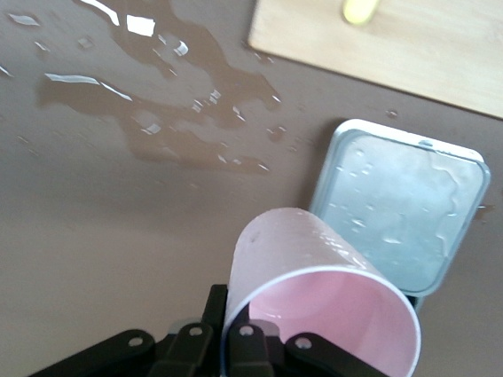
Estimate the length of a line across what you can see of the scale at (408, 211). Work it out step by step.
True size ≈ 14.9 cm
Opposite edges: (321, 171), (463, 239)
Size in pixels = √((463 - 321)² + (239 - 171)²) = 157 px
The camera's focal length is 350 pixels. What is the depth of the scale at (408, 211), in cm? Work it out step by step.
Distance from the camera = focal length × true size / size in pixels = 350 × 14.9 / 157 = 33.2 cm
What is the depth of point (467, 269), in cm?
37.7
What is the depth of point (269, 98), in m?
0.316
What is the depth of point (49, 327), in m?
0.389
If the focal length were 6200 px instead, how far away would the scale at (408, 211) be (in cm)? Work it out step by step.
Distance from the camera = focal length × true size / size in pixels = 6200 × 14.9 / 157 = 588.4 cm
